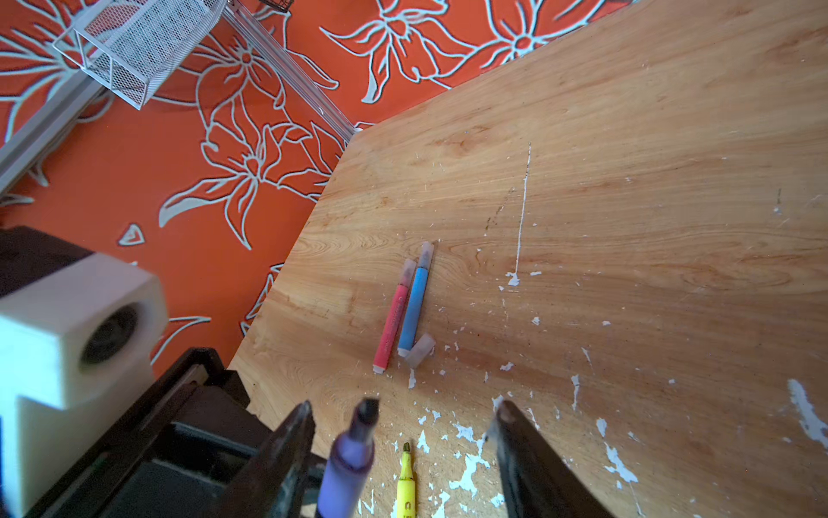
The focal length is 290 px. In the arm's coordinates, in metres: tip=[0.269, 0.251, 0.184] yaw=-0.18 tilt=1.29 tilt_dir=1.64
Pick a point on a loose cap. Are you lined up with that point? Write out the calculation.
Loose cap: at (421, 350)
Going straight down, the gripper lands at: (401, 416)
Offset right in the picture ~ -0.107 m, after correcting for the viewing angle (in raw pixels, the point is right of the landing spot)
Offset up in the picture ~ 0.107 m
Picture right, in the arm's axes = (cos(yaw), sin(yaw)) = (cos(-0.18), sin(-0.18)) = (0.984, -0.179)
Picture up, in the arm's axes = (-sin(yaw), cos(yaw)) = (0.179, 0.984)
Move = offset right * picture right + offset up * picture up = -0.107 * (0.984, -0.179) + 0.107 * (0.179, 0.984) = (-0.086, 0.124) m
New position = tip + move = (0.269, 0.251) + (-0.086, 0.124) = (0.183, 0.375) m
Length of the move = sqrt((-0.086)**2 + 0.124**2) = 0.151 m
Lined up (within 0.02 m)? 0.151 >= 0.02, so no
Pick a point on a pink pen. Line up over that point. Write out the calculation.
Pink pen: at (393, 321)
Going straight down, the gripper lands at: (401, 416)
Offset right in the picture ~ -0.142 m
Offset up in the picture ~ 0.149 m
Picture right, in the arm's axes = (cos(yaw), sin(yaw)) = (cos(-0.18), sin(-0.18)) = (0.984, -0.179)
Picture up, in the arm's axes = (-sin(yaw), cos(yaw)) = (0.179, 0.984)
Move = offset right * picture right + offset up * picture up = -0.142 * (0.984, -0.179) + 0.149 * (0.179, 0.984) = (-0.113, 0.172) m
New position = tip + move = (0.269, 0.251) + (-0.113, 0.172) = (0.156, 0.423) m
Length of the move = sqrt((-0.113)**2 + 0.172**2) = 0.206 m
Lined up to begin with (within 0.02 m)? 0.206 >= 0.02, so no
